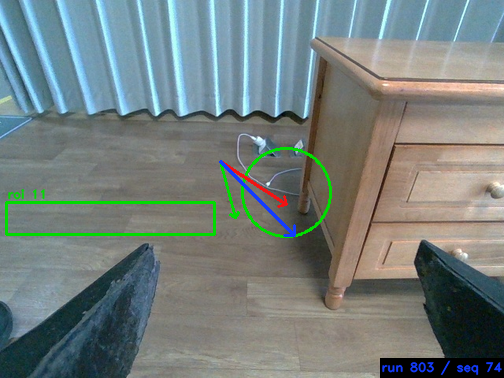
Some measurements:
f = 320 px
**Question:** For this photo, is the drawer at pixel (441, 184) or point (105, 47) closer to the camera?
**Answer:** drawer at pixel (441, 184)

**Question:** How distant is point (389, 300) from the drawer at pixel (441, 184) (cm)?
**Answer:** 34.5

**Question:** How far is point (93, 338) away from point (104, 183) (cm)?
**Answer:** 120.7

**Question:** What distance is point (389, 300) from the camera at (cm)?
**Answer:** 73.1

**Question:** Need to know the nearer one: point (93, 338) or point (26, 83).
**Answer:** point (93, 338)

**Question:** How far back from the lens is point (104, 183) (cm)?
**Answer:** 115.8

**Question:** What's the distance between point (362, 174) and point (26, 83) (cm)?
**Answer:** 177.2

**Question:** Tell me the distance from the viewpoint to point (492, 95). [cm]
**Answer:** 41.4

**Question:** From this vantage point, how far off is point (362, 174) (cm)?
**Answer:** 49.1

